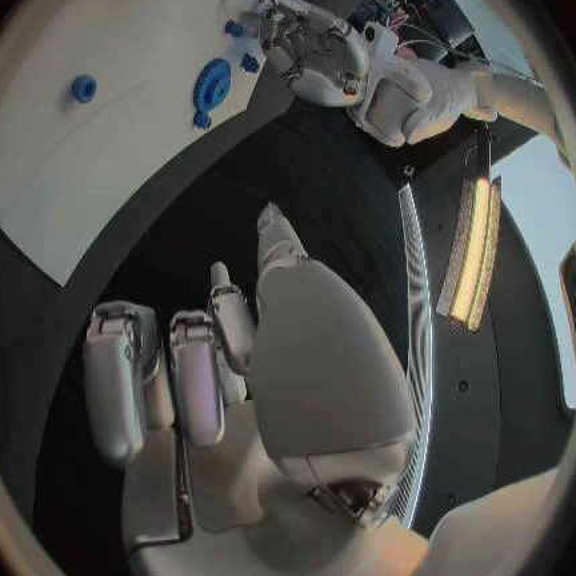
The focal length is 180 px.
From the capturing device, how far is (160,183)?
8.33 inches

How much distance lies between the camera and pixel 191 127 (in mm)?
190

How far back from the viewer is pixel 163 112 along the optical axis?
12.7 centimetres

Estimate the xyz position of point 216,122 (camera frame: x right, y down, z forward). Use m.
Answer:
(-0.117, -0.229, 0.243)

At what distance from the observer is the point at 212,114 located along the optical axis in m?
0.216

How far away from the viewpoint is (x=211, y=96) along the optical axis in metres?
0.161

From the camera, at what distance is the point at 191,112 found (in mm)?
169

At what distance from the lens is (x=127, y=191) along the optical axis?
0.476 ft

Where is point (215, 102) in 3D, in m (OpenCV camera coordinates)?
(-0.088, -0.191, 0.171)

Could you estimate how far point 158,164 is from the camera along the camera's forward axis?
0.576ft

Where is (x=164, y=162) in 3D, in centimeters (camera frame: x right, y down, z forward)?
(-16.4, -13.9, 18.6)

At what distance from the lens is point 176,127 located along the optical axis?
16.3 cm

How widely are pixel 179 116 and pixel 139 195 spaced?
97mm
